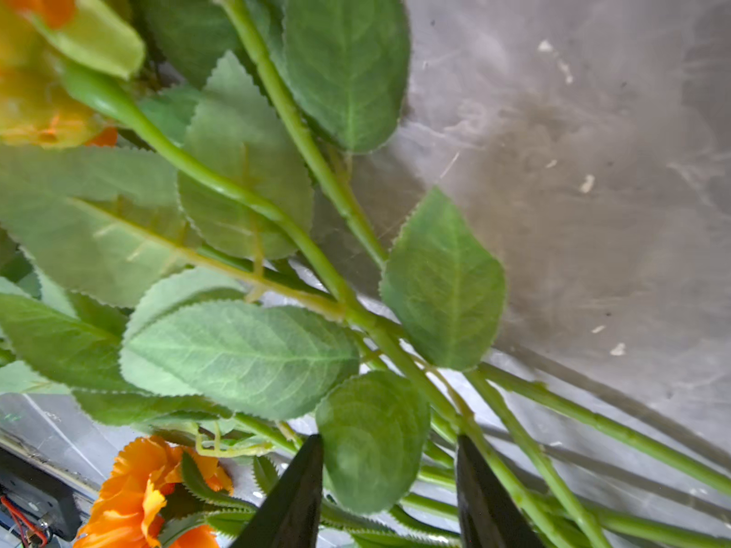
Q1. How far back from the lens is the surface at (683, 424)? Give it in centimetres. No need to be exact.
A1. 10 centimetres

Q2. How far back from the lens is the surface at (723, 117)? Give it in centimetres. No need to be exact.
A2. 7 centimetres

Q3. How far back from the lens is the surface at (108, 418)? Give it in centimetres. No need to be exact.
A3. 11 centimetres

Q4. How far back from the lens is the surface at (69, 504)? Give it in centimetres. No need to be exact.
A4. 27 centimetres

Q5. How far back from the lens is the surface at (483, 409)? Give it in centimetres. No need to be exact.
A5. 12 centimetres

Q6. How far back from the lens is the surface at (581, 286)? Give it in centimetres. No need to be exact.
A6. 9 centimetres

